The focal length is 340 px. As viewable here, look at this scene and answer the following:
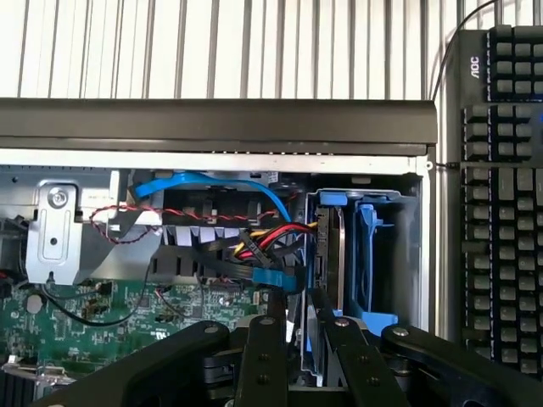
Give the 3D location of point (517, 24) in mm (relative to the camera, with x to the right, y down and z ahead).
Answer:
(274, -204, 368)

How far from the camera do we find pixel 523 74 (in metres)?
0.33

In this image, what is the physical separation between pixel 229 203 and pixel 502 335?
28.5 centimetres

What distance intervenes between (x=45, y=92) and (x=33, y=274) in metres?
0.25

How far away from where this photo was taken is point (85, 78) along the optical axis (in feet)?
1.33

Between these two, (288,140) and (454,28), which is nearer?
(288,140)

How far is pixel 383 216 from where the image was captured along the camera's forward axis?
9.67 inches

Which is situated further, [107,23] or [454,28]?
[107,23]

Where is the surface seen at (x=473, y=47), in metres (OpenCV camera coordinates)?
(0.215, -0.170, 0.350)

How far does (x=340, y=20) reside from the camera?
39.0 centimetres

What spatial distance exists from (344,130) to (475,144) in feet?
0.67

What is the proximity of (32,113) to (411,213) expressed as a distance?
264 mm

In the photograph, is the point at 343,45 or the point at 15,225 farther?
the point at 343,45

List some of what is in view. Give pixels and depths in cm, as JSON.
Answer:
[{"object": "disk", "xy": [321, 259], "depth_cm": 21.3}]

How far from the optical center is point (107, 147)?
21.3cm

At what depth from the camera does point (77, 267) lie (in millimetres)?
282

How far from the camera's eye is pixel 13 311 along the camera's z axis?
371 mm

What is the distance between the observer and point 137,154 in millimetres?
211
